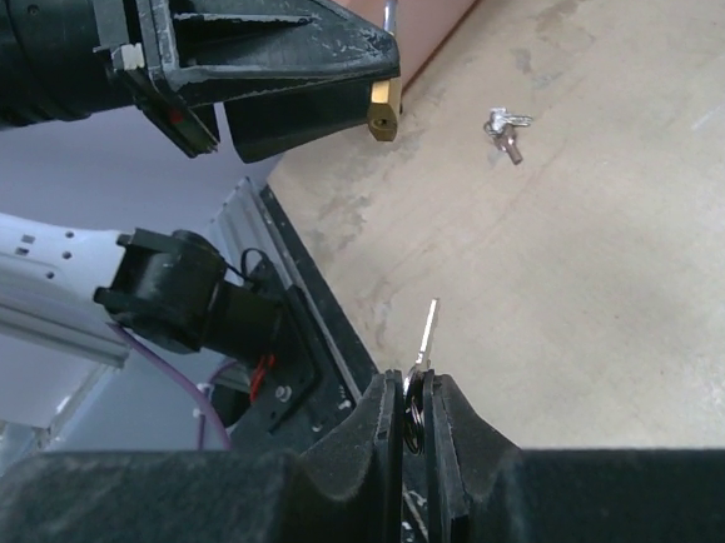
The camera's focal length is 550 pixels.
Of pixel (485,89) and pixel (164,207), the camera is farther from pixel (164,207).
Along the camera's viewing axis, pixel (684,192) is 28.4 centimetres out.
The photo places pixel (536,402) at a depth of 30.2 centimetres.
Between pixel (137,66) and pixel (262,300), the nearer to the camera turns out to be pixel (137,66).
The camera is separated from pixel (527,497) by 3.1 centimetres.
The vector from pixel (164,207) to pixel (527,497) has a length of 77.2 centimetres.
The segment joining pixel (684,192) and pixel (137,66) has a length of 27.2 centimetres.
